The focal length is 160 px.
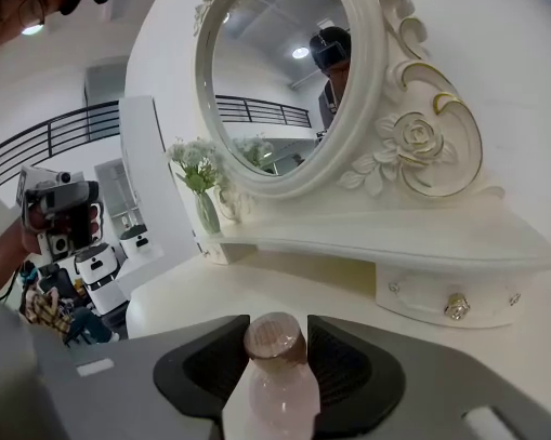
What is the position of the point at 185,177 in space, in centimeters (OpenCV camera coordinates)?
(-26.3, -12.7, 44.5)

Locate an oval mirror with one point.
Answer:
[279,72]

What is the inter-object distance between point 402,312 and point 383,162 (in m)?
0.207

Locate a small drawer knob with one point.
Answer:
(456,306)

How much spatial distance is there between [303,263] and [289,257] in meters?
0.054

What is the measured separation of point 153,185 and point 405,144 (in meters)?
1.267

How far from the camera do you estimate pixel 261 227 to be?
1.282 feet

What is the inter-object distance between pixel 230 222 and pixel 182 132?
536mm

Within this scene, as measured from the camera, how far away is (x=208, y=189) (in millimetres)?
524

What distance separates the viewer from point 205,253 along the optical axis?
523 millimetres

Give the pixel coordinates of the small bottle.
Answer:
[277, 381]

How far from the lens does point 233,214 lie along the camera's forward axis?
0.549 meters

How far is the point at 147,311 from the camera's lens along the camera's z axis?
32.0cm

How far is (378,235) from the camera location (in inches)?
6.78

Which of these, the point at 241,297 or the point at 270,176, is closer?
the point at 241,297

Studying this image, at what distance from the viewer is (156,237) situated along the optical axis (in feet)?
3.112

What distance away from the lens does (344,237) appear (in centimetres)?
19.6

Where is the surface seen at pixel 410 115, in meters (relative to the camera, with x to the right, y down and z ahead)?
(0.176, -0.144, 0.161)

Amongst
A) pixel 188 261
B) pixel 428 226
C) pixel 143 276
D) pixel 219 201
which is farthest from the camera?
pixel 143 276

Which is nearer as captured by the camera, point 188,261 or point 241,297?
point 241,297
